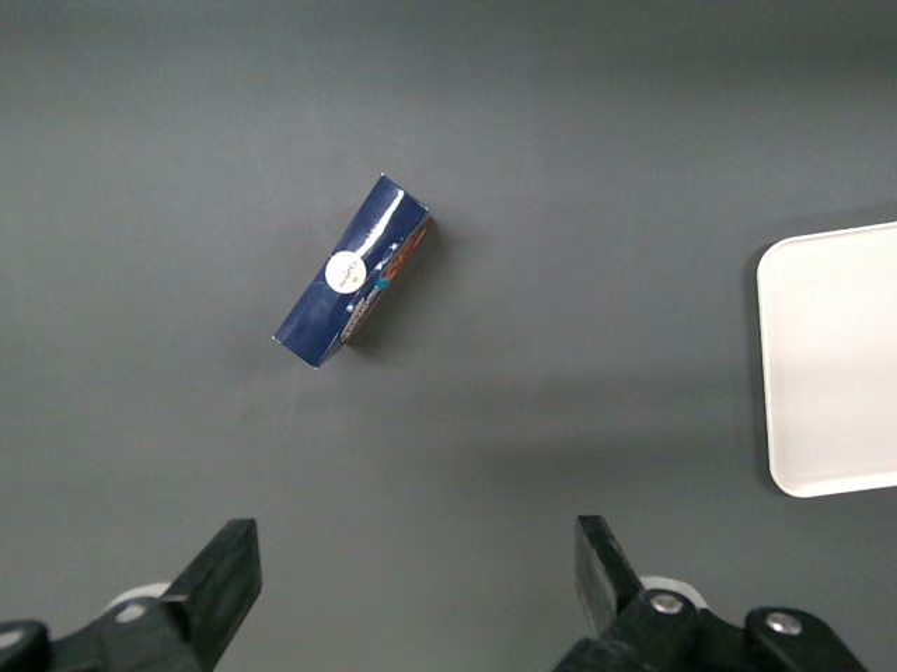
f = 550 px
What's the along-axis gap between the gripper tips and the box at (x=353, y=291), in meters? Roughly 0.269m.
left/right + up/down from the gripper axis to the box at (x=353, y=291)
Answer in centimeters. Left by 6.3cm / up by 4.8cm.
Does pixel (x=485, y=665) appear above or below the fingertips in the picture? Below.
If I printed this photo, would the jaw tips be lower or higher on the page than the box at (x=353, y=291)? Lower.
